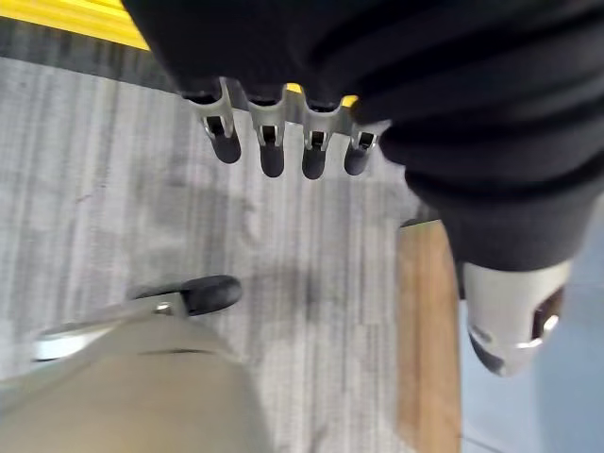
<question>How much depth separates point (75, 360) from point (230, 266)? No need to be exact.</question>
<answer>By about 39 cm.</answer>
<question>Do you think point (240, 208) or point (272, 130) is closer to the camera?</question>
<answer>Point (272, 130) sits closer.</answer>
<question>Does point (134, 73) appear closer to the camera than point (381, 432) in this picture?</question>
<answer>yes</answer>
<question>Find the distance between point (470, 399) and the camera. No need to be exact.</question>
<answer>Somewhere near 52 cm.</answer>
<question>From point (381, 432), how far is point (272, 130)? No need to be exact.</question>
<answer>It comes to 73 cm.</answer>
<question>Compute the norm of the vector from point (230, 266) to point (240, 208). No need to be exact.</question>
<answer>The distance is about 12 cm.</answer>
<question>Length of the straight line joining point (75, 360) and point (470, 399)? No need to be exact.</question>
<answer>About 58 cm apart.</answer>
